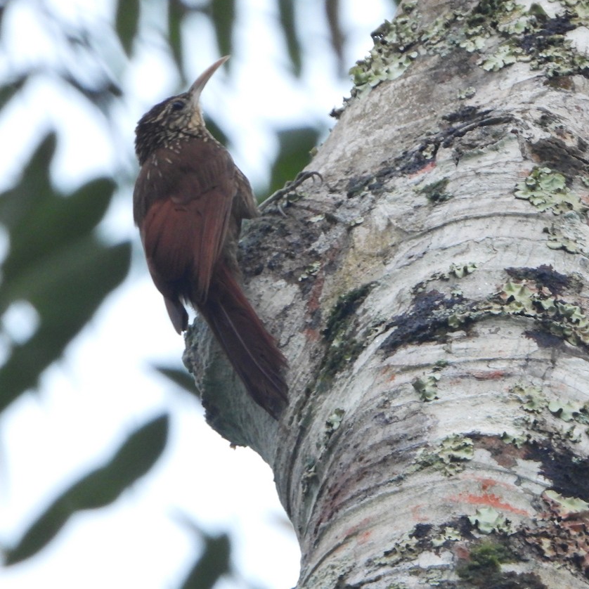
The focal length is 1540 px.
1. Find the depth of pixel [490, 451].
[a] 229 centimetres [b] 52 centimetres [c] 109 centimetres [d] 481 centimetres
b
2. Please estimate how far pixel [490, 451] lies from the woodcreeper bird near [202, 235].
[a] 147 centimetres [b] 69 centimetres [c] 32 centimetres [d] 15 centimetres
c
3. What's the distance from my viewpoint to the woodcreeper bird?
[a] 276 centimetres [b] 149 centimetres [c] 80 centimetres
c
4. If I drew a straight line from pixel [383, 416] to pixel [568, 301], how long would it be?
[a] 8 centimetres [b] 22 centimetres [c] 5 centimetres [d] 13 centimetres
a
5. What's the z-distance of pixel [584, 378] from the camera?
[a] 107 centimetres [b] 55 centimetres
b
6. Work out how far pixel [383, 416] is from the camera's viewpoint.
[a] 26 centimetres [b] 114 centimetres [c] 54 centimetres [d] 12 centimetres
c
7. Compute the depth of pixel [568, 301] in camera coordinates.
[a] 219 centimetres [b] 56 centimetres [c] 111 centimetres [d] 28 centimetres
b
